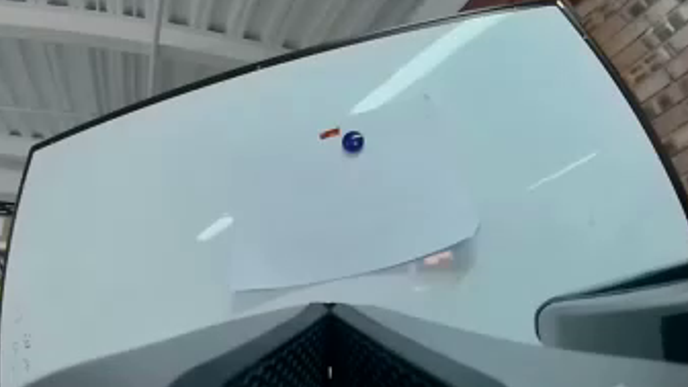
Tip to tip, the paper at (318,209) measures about 0.299 m.
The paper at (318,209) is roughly 0.205 m across.
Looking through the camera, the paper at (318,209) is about 0.382 m away.
